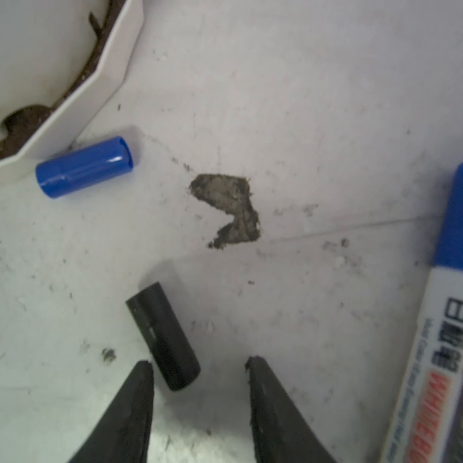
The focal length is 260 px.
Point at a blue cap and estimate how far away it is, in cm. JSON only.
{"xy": [84, 166], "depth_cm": 9.7}
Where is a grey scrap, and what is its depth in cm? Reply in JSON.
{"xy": [228, 208], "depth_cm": 10.1}
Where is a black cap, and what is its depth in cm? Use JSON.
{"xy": [163, 346], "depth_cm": 9.3}
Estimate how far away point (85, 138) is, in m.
0.109
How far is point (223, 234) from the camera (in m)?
0.101
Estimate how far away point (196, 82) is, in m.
0.105
